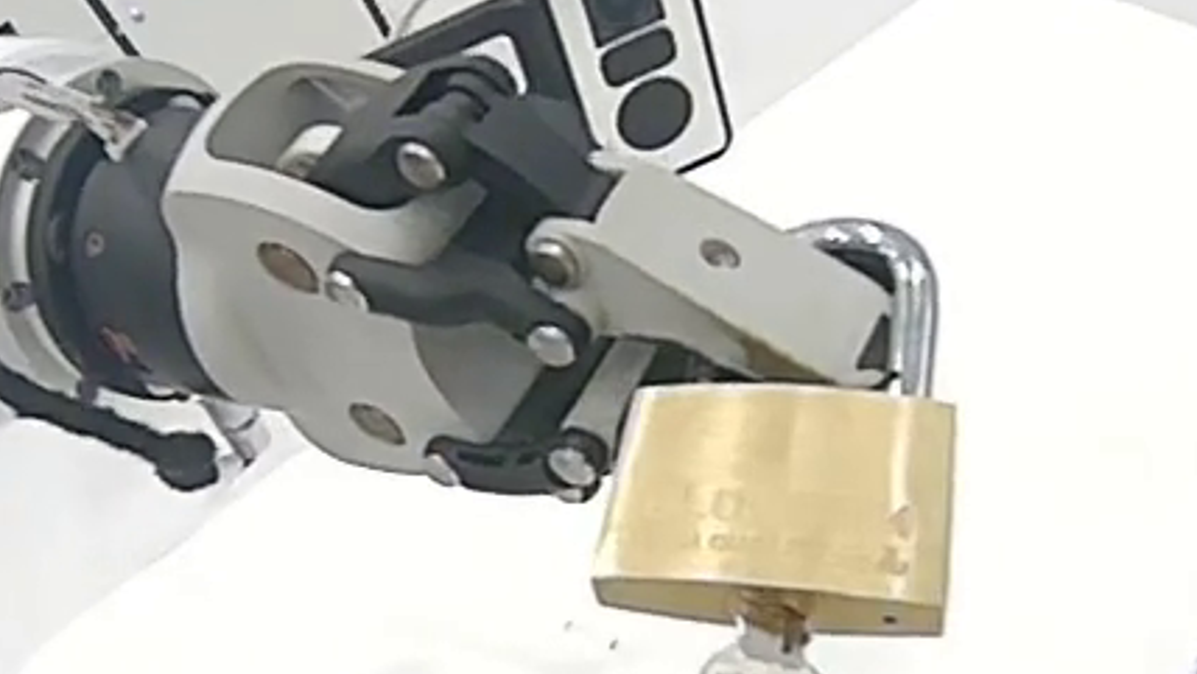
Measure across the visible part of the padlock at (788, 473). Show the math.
Real span ≈ 4.5 cm
Edges: (701, 387), (940, 622)
Span in pixels = √((940 − 701)² + (622 − 387)²) = 335 px
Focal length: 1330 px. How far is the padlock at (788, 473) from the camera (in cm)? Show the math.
Distance = focal length × real span / span in pixels = 1330 × 4.5 / 335 = 17.9 cm
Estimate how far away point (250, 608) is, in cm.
59.7
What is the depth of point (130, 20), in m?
2.12
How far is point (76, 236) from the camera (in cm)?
25.3
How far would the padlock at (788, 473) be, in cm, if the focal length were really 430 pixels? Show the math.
Distance = focal length × real span / span in pixels = 430 × 4.5 / 335 = 5.8 cm
